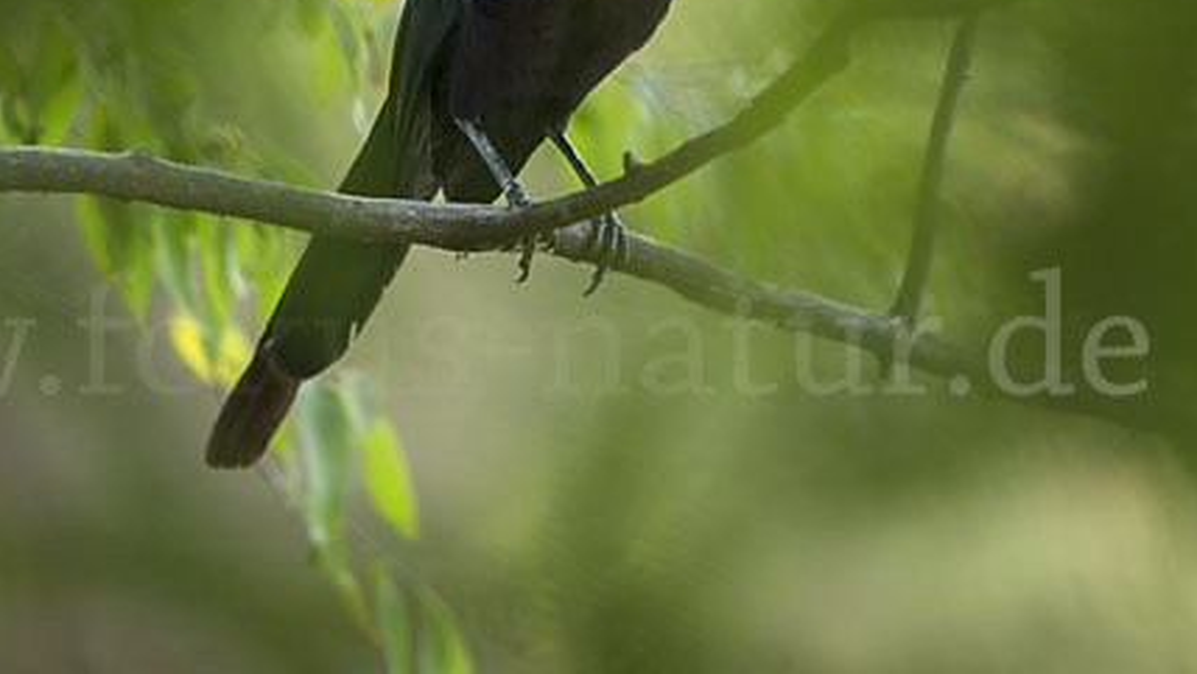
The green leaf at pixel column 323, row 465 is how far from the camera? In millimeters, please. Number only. 1055
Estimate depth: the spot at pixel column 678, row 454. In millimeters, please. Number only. 538
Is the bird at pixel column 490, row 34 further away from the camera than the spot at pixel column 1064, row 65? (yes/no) Yes
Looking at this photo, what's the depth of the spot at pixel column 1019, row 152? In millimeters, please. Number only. 506
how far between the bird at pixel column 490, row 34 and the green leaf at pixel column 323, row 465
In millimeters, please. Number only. 172
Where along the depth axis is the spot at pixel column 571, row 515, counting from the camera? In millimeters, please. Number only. 532
